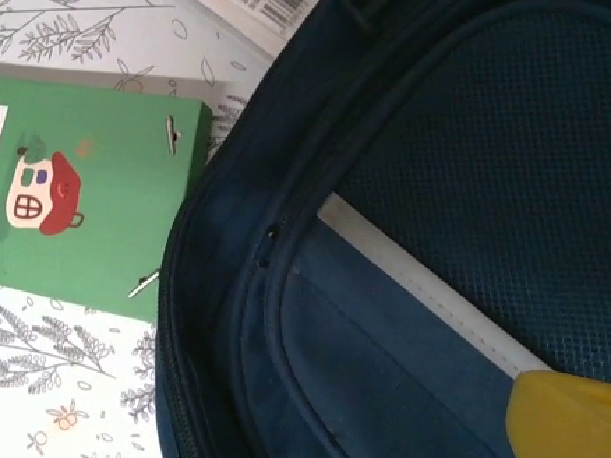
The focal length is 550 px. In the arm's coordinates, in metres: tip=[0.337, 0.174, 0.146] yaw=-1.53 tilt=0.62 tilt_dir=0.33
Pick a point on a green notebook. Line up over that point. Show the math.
Green notebook: pixel (32, 187)
Going straight down, the gripper lands at: (287, 341)
Error right in the image ~ -0.108 m
Error up in the image ~ 0.059 m
Image right, in the arm's axes = (cos(yaw), sin(yaw)) = (cos(-1.53), sin(-1.53)) = (0.041, -0.999)
Image up, in the arm's axes = (-sin(yaw), cos(yaw)) = (0.999, 0.041)
Move = error right * image right + error up * image up = -0.108 * (0.041, -0.999) + 0.059 * (0.999, 0.041) = (0.055, 0.110) m
Target = tip + move = (0.337, 0.174) + (0.055, 0.110) = (0.392, 0.284) m
Length of the move = sqrt(0.055**2 + 0.110**2) = 0.123 m
Already lined up (within 0.02 m)? 0.123 >= 0.02, so no
